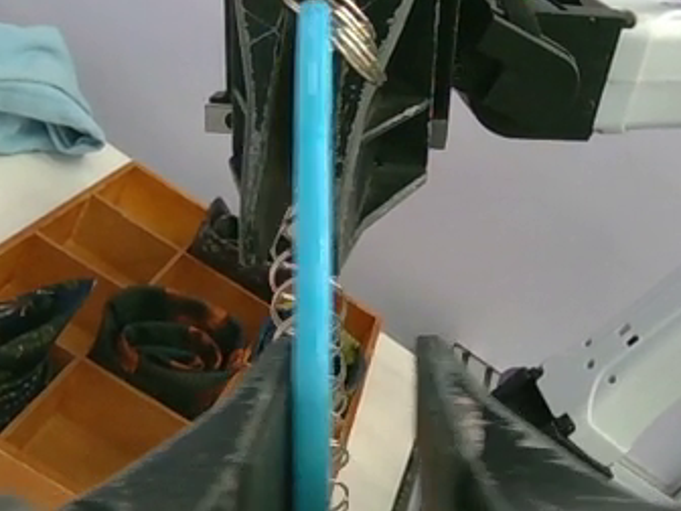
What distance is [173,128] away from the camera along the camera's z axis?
846mm

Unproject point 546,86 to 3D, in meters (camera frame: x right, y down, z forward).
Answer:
(0.084, -0.069, 0.319)

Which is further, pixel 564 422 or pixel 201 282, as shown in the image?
pixel 201 282

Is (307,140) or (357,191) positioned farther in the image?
(357,191)

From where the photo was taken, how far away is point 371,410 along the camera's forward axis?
67.4 centimetres

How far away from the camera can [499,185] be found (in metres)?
0.784

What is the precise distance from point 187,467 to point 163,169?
803 mm

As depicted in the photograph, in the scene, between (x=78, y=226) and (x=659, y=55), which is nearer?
(x=659, y=55)

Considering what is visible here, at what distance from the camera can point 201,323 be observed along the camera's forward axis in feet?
1.727

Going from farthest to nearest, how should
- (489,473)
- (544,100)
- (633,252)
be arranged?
1. (633,252)
2. (544,100)
3. (489,473)

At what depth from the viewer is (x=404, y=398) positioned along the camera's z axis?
2.332 feet

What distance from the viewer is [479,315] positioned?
83.6 cm

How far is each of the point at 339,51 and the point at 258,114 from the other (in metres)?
0.025

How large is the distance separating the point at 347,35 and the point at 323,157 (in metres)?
0.083

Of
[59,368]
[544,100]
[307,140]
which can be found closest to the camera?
[307,140]

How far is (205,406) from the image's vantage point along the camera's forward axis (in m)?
0.485

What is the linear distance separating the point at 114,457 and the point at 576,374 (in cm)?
28.5

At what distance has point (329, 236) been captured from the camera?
0.117m

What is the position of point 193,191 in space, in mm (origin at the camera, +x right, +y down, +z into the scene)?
(-158, -69, 862)

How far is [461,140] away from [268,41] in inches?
23.48

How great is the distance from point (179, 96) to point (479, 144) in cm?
31.6

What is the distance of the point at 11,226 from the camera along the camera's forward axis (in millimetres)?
614

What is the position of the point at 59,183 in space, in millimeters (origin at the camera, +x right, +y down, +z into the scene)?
(-243, -63, 694)
